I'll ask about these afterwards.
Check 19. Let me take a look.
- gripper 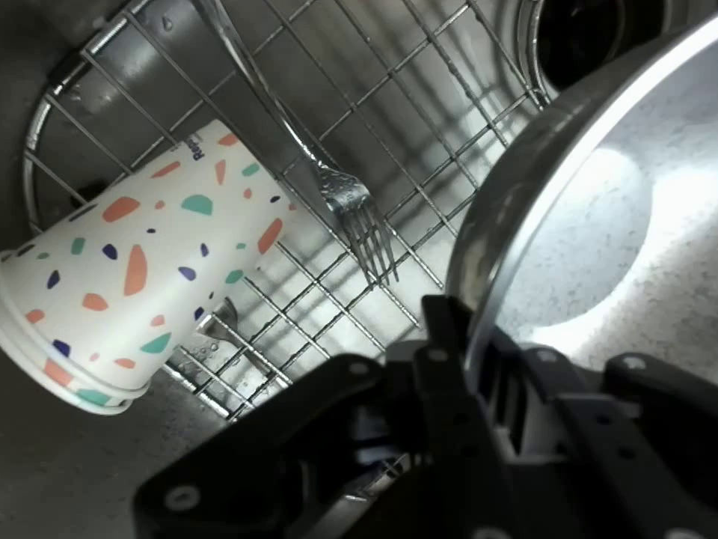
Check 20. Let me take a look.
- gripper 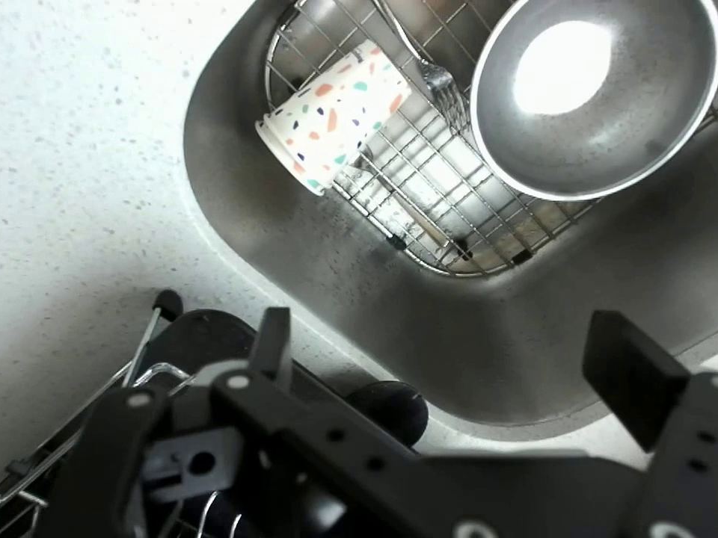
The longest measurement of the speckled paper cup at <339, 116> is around 12.1 cm.
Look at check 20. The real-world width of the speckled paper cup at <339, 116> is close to 7.1 cm.
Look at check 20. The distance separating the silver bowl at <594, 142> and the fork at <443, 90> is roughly 14.6 cm.
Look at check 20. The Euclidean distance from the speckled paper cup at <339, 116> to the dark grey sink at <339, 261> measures 13.0 cm.
